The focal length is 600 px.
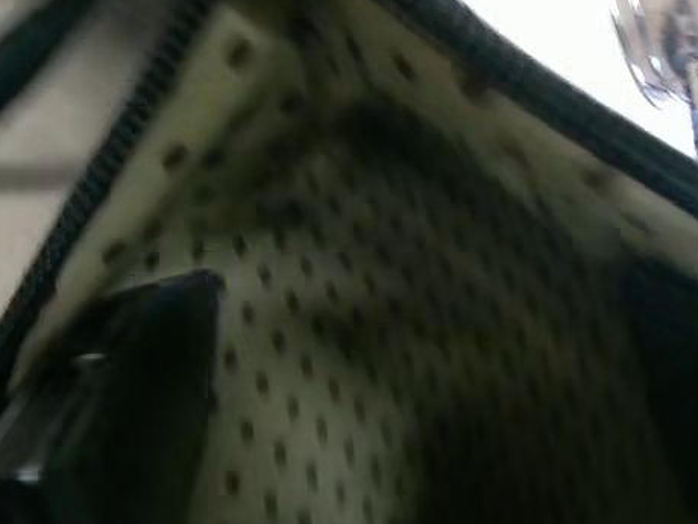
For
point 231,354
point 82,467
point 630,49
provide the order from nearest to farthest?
1. point 82,467
2. point 231,354
3. point 630,49

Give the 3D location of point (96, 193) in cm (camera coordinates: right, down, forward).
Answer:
(-2.8, -0.8, 6.6)

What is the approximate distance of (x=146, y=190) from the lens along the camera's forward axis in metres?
0.075

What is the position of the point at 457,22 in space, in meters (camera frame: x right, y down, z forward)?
(0.011, -0.025, 0.060)

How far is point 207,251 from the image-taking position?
113mm

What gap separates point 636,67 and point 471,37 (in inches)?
15.77

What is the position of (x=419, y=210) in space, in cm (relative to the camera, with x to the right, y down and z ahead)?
(1.4, -1.0, 12.0)

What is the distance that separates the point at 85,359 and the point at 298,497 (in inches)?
2.78

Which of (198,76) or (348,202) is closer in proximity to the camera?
(198,76)

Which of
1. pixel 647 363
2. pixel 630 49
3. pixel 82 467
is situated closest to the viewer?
pixel 82 467

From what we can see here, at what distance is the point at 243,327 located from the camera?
120 mm

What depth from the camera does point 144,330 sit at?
0.231 feet

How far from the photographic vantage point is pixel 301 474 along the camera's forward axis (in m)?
0.123

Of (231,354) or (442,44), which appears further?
(231,354)

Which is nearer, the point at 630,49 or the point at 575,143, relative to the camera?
the point at 575,143

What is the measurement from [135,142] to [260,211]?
0.055 m

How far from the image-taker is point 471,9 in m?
0.061

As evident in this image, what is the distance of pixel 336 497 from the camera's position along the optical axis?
12.5 cm

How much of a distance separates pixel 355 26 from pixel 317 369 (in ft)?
0.246

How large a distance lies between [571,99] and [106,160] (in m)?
0.050

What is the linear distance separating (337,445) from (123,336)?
0.070 m

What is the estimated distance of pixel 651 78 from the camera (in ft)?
1.315

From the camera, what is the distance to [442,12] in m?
0.060
